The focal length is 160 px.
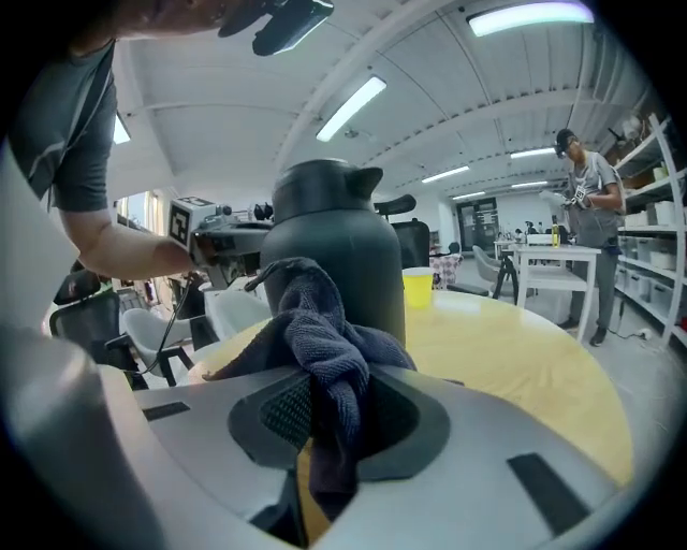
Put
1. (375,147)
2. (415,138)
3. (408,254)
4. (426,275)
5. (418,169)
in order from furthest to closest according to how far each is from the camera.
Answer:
(418,169) > (375,147) > (415,138) > (408,254) > (426,275)

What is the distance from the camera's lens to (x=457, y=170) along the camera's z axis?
2803mm

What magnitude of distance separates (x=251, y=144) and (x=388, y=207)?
271.0 cm

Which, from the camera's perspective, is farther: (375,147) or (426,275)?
(375,147)

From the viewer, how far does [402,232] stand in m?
0.972

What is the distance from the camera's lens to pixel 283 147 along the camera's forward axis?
220.1 cm

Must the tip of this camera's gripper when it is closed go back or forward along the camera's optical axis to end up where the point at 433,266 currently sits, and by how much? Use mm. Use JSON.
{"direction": "forward", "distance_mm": 1890}

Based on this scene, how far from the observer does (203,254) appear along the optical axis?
18.8cm

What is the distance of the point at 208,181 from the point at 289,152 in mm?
1904

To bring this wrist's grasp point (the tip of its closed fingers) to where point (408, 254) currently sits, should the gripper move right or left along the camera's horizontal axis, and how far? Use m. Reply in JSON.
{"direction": "right", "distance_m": 0.408}

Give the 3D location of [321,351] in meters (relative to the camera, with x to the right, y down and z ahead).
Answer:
(-0.011, 0.034, 0.074)

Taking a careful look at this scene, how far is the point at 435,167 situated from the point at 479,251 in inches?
148.28

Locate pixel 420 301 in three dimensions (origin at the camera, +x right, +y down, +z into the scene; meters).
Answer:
(0.160, 0.044, 0.317)

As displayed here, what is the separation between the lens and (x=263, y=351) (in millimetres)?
83

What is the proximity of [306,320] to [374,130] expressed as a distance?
10.961 feet

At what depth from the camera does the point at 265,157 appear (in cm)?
240.2

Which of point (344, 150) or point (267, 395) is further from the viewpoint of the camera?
point (344, 150)

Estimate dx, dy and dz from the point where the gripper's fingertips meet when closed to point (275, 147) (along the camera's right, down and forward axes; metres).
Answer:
(-1.183, -2.360, 2.117)

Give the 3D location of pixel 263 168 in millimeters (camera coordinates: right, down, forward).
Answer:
(-1637, -2290, 2713)

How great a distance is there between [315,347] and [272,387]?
0.094ft

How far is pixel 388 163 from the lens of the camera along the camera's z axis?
3303mm

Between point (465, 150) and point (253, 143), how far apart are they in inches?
170.68

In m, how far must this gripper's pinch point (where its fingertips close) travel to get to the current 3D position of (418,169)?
5.021

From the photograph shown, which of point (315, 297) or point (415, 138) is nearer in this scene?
point (315, 297)

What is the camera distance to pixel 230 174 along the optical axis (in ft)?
8.354

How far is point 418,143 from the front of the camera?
2333mm

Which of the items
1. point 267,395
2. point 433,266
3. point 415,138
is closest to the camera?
point 267,395
